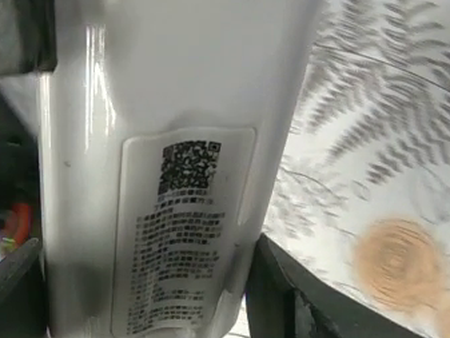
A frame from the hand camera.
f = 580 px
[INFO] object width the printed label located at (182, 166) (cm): 2.4
